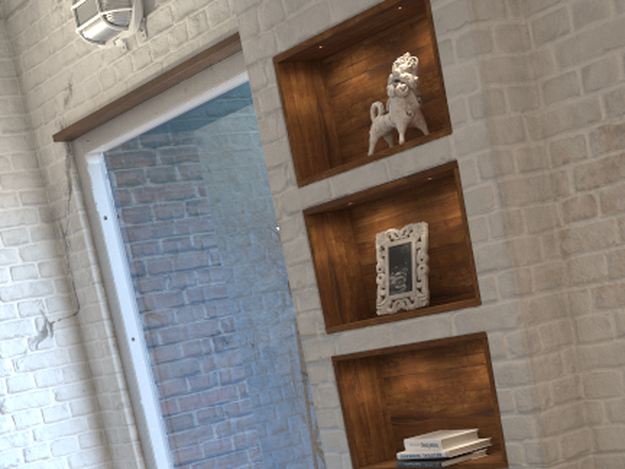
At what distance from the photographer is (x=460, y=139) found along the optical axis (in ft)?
11.2

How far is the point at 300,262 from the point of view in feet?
13.1

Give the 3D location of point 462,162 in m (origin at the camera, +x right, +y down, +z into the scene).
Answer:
(0.39, -0.18, 3.41)

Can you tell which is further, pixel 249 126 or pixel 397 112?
pixel 249 126

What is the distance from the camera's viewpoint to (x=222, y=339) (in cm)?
490

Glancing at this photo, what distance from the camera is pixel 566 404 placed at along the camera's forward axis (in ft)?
11.0

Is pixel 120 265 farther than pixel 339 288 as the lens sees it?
Yes

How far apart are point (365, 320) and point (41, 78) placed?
2.30m

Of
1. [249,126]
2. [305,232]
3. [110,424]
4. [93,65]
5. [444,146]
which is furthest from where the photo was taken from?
[110,424]

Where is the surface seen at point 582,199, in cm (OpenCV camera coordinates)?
(68, -9, 333)

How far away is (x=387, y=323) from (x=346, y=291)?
1.01 feet

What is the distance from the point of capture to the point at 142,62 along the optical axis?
490 cm

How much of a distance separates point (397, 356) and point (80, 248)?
1.98 m

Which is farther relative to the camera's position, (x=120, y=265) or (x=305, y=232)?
(x=120, y=265)

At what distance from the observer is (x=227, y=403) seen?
493cm

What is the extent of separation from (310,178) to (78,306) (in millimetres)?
1983

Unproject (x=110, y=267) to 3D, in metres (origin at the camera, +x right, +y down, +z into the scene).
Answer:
(-0.83, 0.14, 5.38)

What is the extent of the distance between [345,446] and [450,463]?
490 millimetres

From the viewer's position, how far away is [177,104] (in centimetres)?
482

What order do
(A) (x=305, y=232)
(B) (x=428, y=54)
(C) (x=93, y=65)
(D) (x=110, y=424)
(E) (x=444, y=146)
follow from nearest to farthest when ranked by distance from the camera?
(E) (x=444, y=146), (B) (x=428, y=54), (A) (x=305, y=232), (C) (x=93, y=65), (D) (x=110, y=424)

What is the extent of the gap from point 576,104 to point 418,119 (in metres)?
0.50

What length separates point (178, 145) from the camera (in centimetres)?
496

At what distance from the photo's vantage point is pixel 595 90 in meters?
3.28
